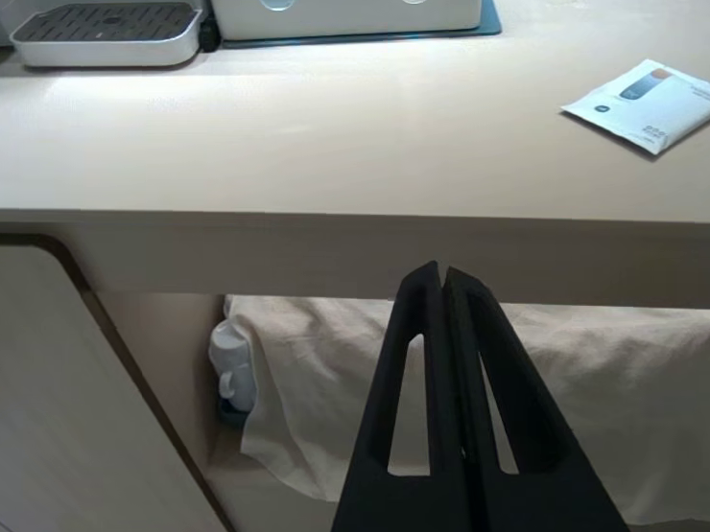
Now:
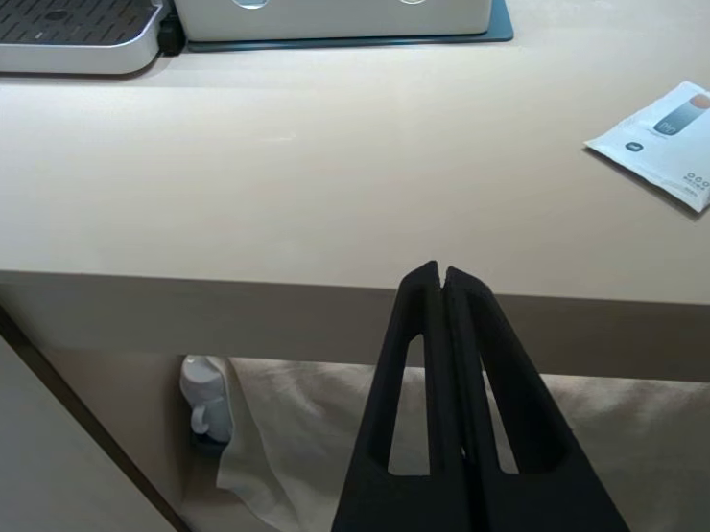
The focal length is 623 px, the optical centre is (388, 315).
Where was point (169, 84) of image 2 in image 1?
[207, 73]
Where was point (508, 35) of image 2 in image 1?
[497, 30]
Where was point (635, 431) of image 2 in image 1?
[624, 388]
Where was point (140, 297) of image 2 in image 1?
[189, 232]
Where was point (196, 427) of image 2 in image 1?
[223, 391]
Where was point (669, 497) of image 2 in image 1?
[659, 453]
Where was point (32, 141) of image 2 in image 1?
[95, 117]
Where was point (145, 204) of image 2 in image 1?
[192, 160]
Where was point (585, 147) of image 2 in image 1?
[561, 110]
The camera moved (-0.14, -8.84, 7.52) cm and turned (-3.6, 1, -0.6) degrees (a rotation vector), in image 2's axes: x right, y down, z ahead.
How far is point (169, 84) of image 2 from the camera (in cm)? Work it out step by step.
In image 1: (207, 73)
Lens distortion: small
Corrected for the turn = (207, 73) rotated by (3.6, -1, 0.6) degrees = (193, 23)
Disparity in y = 23 − 84 = -61 px
Pixels from centre = 23 − 315 = -292 px
Depth = (focal length × move down − pixels from centre × move ahead) ÷ disparity = (623 × (-8.84) − (-292) × 7.52) ÷ (-61) = (-5507.32 − (-2195.84)) ÷ (-61) = -3311.48 ÷ (-61) = 54.3 cm
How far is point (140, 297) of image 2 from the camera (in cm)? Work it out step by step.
In image 1: (189, 232)
Lens distortion: small
Corrected for the turn = (189, 232) rotated by (3.6, -1, 0.6) degrees = (176, 189)
Disparity in y = 189 − 297 = -108 px
Pixels from centre = 189 − 315 = -126 px
Depth = (focal length × move down − pixels from centre × move ahead) ÷ disparity = (623 × (-8.84) − (-126) × 7.52) ÷ (-108) = (-5507.32 − (-947.52)) ÷ (-108) = -4559.8 ÷ (-108) = 42.2 cm
